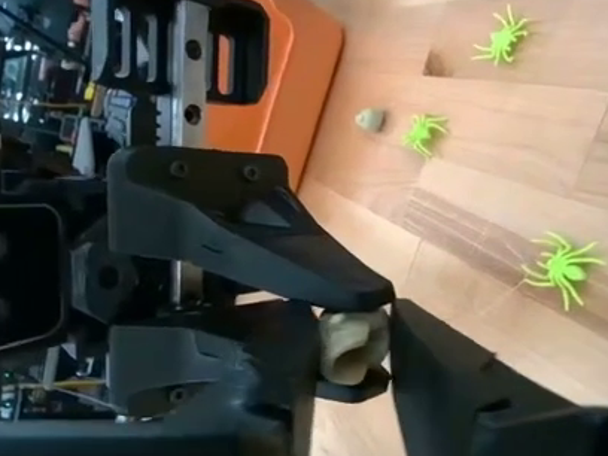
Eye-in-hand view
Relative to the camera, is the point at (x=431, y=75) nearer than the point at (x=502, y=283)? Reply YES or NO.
NO

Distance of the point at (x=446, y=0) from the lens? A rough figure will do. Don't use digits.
thirty centimetres

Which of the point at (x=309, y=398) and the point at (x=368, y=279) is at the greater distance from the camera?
the point at (x=368, y=279)

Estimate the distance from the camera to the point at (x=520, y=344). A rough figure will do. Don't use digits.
twenty-two centimetres

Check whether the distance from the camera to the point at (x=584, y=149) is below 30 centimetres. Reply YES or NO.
YES

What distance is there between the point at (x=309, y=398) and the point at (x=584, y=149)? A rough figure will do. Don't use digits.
nineteen centimetres

